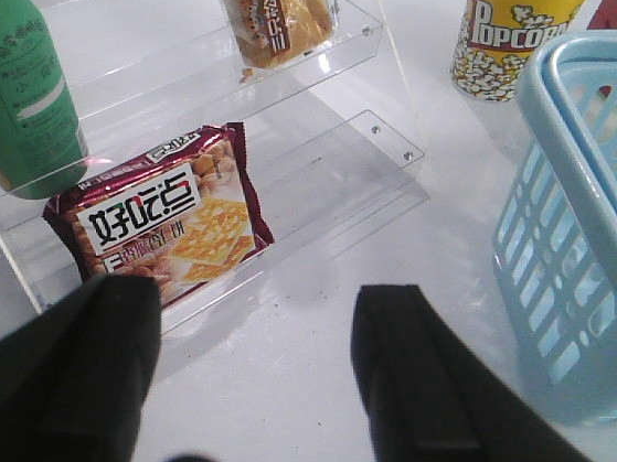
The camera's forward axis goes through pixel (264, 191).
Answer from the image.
Prompt: From the gripper camera's point of view, where exactly is the maroon snack packet? Please answer with x, y, z in millimeters using the axes x right, y down, z forward.
Response: -64, 17, 374

